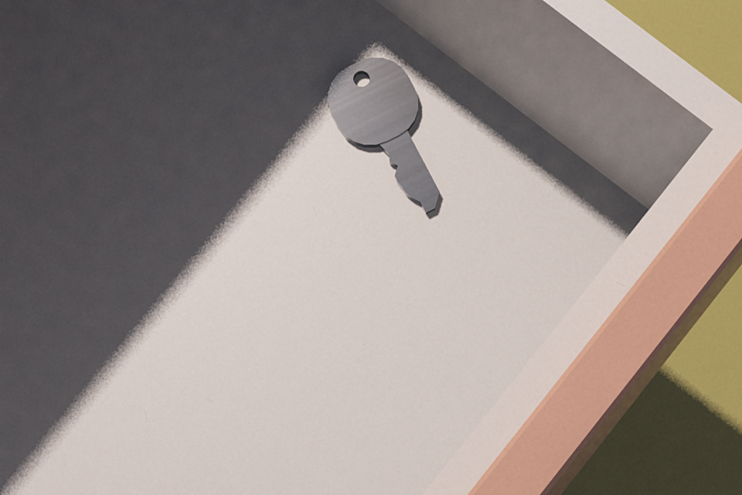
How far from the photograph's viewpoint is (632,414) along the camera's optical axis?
0.78 m

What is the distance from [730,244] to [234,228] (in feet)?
0.51

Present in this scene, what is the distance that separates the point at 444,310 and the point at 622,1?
192 millimetres

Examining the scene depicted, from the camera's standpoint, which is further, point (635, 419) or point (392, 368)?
point (635, 419)

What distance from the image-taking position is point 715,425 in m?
0.78

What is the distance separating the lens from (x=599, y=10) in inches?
22.17

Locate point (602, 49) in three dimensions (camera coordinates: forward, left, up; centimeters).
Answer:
(56.4, -4.8, 4.1)

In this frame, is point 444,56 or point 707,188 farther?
point 444,56

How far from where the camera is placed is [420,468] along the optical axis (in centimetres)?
63.6

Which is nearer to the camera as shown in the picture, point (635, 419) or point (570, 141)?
point (570, 141)

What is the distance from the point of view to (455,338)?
2.106 ft

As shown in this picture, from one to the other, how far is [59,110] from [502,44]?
113 millimetres

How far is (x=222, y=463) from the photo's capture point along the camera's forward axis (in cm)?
63.6

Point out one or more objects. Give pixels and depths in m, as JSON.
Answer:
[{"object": "key", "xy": [383, 121], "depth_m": 0.650}]

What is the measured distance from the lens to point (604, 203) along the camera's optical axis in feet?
2.13

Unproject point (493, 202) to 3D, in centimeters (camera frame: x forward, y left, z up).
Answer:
(64.9, -3.0, 1.1)

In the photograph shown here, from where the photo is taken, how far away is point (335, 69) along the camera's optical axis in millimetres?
656

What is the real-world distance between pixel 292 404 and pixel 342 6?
99 millimetres
